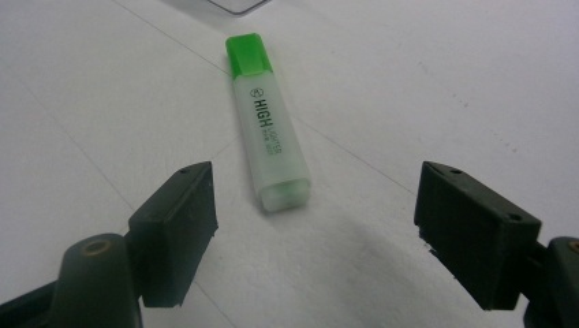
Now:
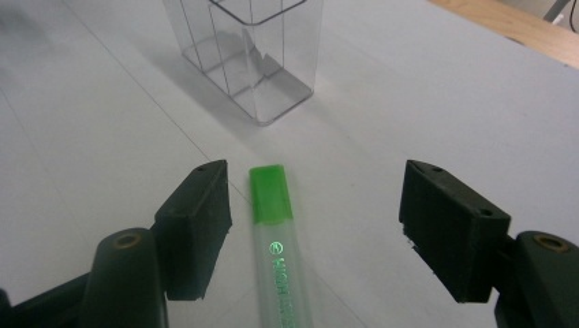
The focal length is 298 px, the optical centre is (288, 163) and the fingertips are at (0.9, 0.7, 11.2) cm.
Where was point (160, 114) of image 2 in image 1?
[131, 16]
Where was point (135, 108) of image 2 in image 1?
[105, 15]
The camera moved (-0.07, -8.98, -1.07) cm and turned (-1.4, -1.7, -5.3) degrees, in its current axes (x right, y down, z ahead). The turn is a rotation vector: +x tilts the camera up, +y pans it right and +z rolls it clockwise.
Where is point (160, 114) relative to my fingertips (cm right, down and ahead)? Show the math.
In image 1: (131, 16)
Lens distortion: small
Corrected for the turn = (131, 16) rotated by (1.4, 1.7, 5.3) degrees = (155, -4)
Parallax in y = -4 - 114 = -118 px
Pixels from centre = -4 - 163 = -167 px
Depth = (focal length · move down - pixels from centre · move ahead) / parallax = (298 · (-8.98) - (-167) · (-1.07)) / (-118) = (-2676.04 - 178.69) / (-118) = -2854.73 / (-118) = 24.2 cm
Right of the camera = (x - centre x) · depth / focal length = (160 - 288) · 24.2 / 298 = -10.4 cm
Down from the camera = (y - centre y) · depth / focal length = (114 - 163) · 24.2 / 298 = -4.0 cm
Offset = (right, down, depth) - fingertips = (-10.4, -4.0, 24.2) - (0.9, 0.7, 11.2) = (-11.3, -4.7, 13.0) cm
Is that point where the fingertips would close? no
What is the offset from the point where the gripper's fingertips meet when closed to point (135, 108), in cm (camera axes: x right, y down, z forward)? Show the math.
In image 1: (105, 15)
Lens distortion: small
Corrected for the turn = (105, 15) rotated by (1.4, 1.7, 5.3) degrees = (129, -7)
Parallax in y = -7 - 108 = -115 px
Pixels from centre = -7 - 163 = -170 px
Depth = (focal length · move down - pixels from centre · move ahead) / parallax = (298 · (-8.98) - (-170) · (-1.07)) / (-115) = (-2676.04 - 181.9) / (-115) = -2857.94 / (-115) = 24.9 cm
Right of the camera = (x - centre x) · depth / focal length = (135 - 288) · 24.9 / 298 = -12.8 cm
Down from the camera = (y - centre y) · depth / focal length = (108 - 163) · 24.9 / 298 = -4.6 cm
Offset = (right, down, depth) - fingertips = (-12.8, -4.6, 24.9) - (0.9, 0.7, 11.2) = (-13.7, -5.3, 13.7) cm
Is that point where the fingertips would close? no
